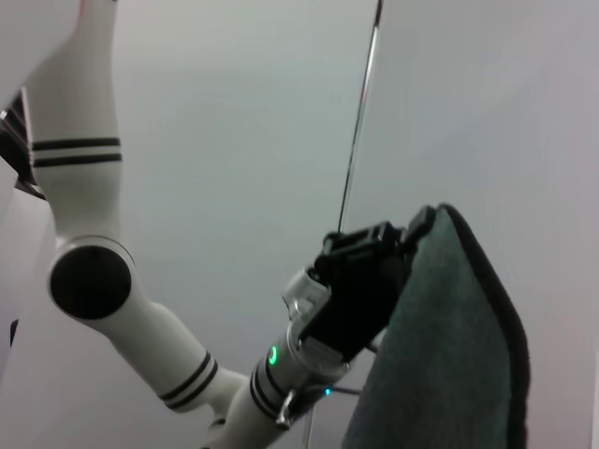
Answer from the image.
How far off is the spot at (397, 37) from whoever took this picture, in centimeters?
About 80.4cm.
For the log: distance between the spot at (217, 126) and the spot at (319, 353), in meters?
About 0.426m.
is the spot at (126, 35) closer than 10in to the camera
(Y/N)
N.
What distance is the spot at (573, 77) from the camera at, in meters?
About 0.852m.
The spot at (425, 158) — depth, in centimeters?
About 78.4cm.
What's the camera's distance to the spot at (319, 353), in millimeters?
About 407mm.
